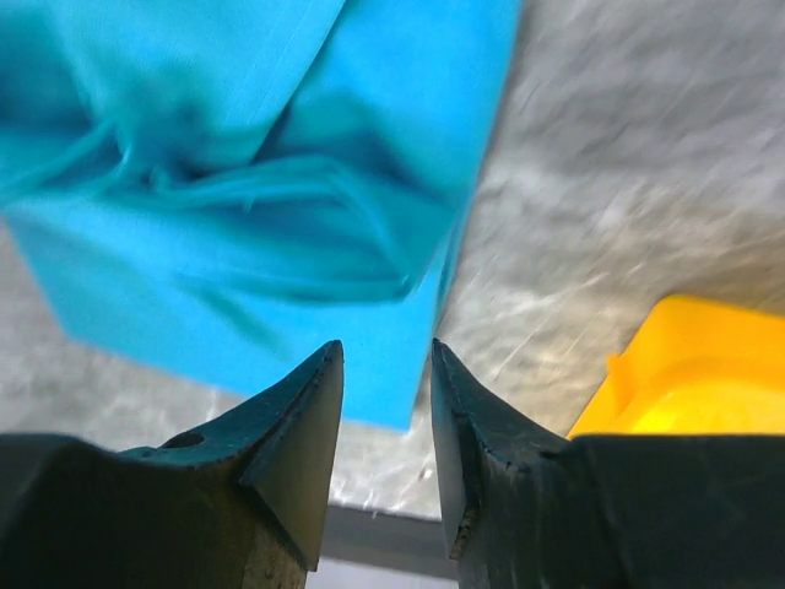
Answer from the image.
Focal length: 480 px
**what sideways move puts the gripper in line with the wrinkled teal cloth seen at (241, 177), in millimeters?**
Left by 51mm

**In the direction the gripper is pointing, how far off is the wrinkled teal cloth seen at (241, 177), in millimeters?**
56mm

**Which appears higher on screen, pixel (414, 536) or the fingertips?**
The fingertips

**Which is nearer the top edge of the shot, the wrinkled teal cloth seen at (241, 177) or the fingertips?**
The wrinkled teal cloth seen at (241, 177)

